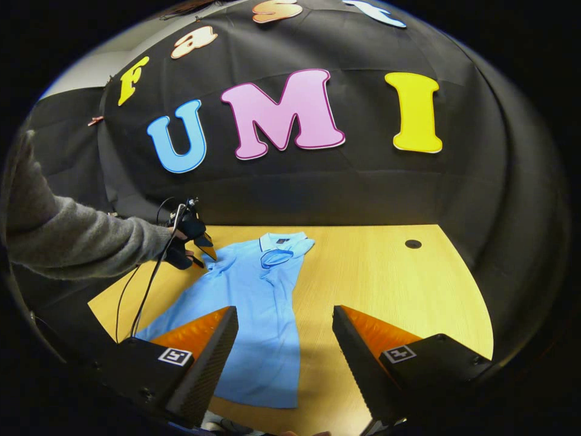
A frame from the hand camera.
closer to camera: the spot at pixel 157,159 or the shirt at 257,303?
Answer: the shirt at 257,303
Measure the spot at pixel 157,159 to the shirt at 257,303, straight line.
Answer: 75.8 cm
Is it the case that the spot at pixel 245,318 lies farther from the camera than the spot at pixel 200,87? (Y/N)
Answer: N
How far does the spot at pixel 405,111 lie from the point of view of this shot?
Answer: 41.8 cm
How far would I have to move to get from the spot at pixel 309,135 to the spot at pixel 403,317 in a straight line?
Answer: 57.8 cm
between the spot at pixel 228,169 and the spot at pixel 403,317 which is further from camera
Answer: the spot at pixel 228,169
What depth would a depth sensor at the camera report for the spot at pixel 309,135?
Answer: 54.0 cm
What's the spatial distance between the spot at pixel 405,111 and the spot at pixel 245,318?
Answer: 74.1 cm
